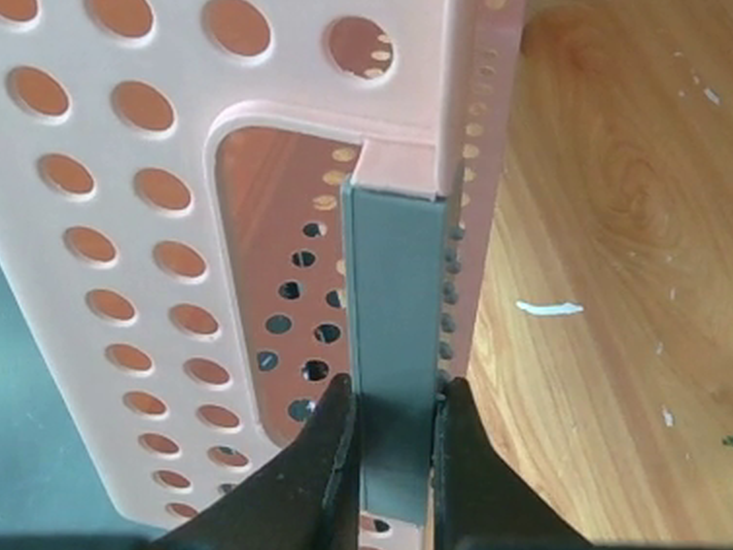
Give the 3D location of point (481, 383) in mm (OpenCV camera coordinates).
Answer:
(51, 48, 364)

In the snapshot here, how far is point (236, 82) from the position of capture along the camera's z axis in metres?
0.110

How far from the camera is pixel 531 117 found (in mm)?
378

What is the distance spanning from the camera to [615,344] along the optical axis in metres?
0.321

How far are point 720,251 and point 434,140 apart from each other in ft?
0.752

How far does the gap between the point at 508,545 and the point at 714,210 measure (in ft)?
0.980

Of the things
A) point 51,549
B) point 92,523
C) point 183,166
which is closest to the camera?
point 51,549

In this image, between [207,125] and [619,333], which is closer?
[207,125]

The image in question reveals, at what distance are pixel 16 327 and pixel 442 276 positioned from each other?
70.4 centimetres

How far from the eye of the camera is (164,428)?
0.172 meters

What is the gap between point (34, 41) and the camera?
0.114 metres

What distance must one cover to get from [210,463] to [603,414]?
0.618 ft

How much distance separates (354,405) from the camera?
126 mm

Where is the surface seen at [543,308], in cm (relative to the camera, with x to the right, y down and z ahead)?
(7.6, 1.4, 35.0)

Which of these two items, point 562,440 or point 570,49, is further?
point 570,49

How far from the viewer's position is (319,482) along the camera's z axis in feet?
0.316

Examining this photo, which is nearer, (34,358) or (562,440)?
(562,440)

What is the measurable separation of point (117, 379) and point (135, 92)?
0.215ft

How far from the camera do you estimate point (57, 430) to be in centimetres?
64.1

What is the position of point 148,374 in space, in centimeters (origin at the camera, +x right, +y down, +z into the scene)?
(-4.0, 1.9, 16.0)

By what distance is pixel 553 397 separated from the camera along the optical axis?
0.337m

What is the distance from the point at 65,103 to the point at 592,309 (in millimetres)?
251

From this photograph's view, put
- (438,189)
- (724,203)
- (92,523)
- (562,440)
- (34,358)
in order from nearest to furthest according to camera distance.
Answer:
(438,189) → (724,203) → (562,440) → (92,523) → (34,358)
